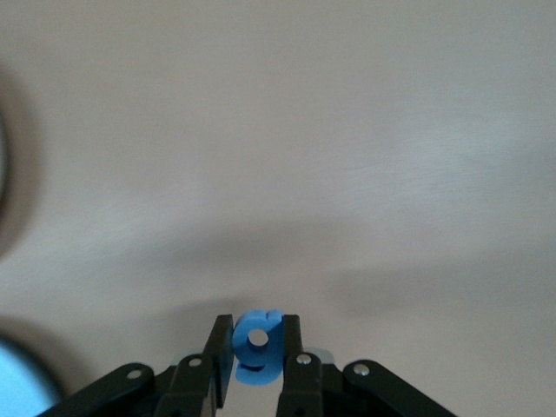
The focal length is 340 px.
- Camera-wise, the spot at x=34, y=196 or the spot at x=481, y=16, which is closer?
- the spot at x=481, y=16
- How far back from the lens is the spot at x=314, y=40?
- ~23.6cm
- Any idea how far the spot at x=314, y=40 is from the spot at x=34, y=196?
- ~24.5cm
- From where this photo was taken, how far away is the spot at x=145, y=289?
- ~25.0cm
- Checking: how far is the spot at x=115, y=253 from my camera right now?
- ~25.3cm
